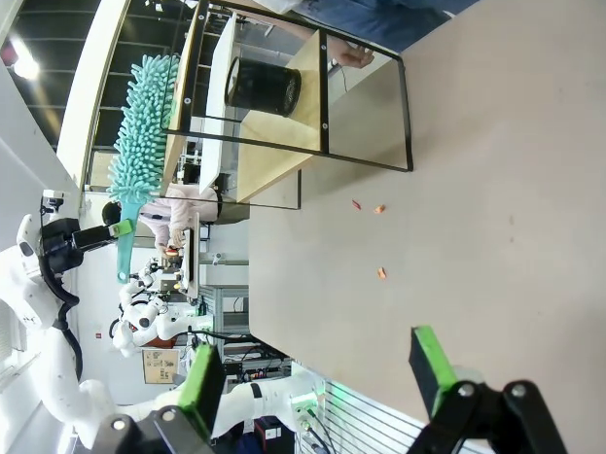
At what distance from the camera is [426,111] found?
485 mm

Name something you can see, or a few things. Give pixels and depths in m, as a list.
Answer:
- shelf (286, 122): 0.544 m

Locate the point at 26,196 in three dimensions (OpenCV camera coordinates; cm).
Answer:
(-278.5, -32.3, 275.6)

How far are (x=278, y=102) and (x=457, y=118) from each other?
0.260 metres

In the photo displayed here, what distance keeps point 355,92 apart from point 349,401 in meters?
0.756

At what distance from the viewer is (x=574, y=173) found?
0.281m

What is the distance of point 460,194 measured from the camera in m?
0.427

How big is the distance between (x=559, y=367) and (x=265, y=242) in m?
0.891

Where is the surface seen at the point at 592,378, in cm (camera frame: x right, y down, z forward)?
(28.8, 14.8, 23.7)

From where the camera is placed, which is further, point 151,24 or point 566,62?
point 151,24

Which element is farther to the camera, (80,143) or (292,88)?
(80,143)

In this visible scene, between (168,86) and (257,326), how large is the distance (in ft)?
2.622

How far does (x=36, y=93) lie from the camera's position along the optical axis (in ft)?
13.232

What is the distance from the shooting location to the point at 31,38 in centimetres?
381.9

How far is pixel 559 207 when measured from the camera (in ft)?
0.974

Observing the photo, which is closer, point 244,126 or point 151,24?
point 244,126

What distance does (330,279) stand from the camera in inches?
28.27

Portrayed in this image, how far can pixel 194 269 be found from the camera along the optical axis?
225.5cm
